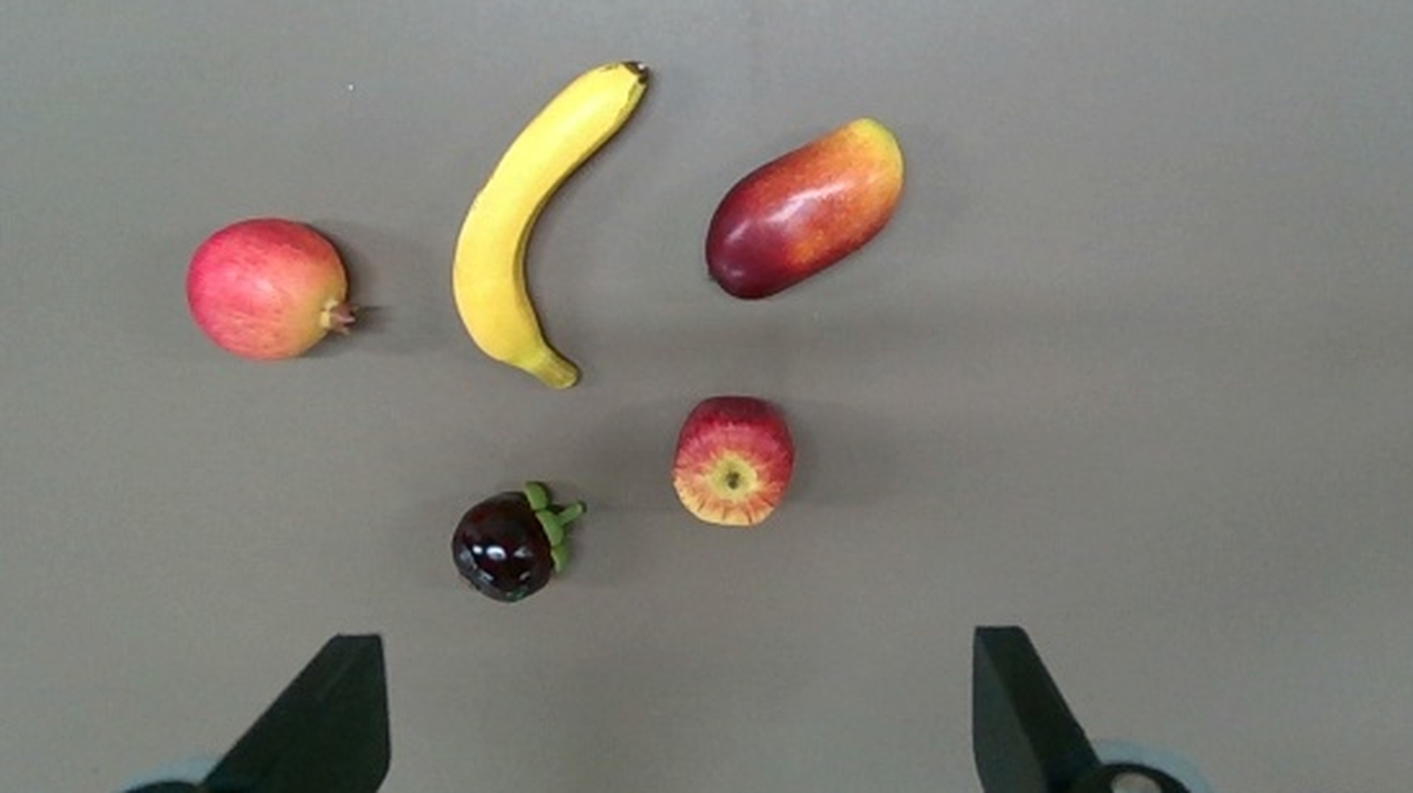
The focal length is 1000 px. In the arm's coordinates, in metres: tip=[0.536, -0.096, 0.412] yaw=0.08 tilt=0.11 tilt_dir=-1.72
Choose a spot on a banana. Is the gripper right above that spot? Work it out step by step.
Banana: pixel (531, 217)
Spot straight below the gripper: (746, 261)
Error right in the image ~ -0.119 m
Error up in the image ~ 0.023 m
Image right, in the arm's axes = (cos(yaw), sin(yaw)) = (cos(0.08), sin(0.08)) = (0.997, 0.080)
Image up, in the arm's axes = (-sin(yaw), cos(yaw)) = (-0.080, 0.997)
Move = error right * image right + error up * image up = -0.119 * (0.997, 0.080) + 0.023 * (-0.080, 0.997) = (-0.120, 0.013) m
Target = tip + move = (0.536, -0.096) + (-0.120, 0.013) = (0.416, -0.083) m
Length of the move = sqrt((-0.120)**2 + 0.013**2) = 0.121 m
Lined up (within 0.02 m)? 0.121 >= 0.02, so no
